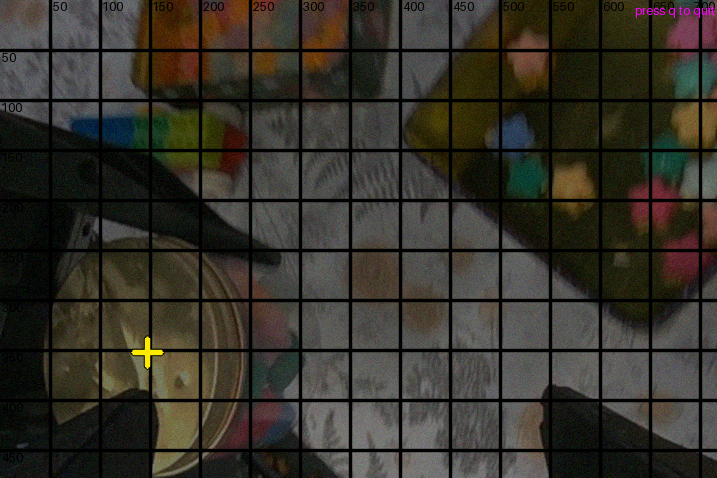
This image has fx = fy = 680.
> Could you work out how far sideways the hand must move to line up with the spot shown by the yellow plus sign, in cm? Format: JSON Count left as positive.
{"left_cm": 6.6}
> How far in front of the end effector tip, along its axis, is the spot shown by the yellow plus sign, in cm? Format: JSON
{"estimate_cm": 5.3}
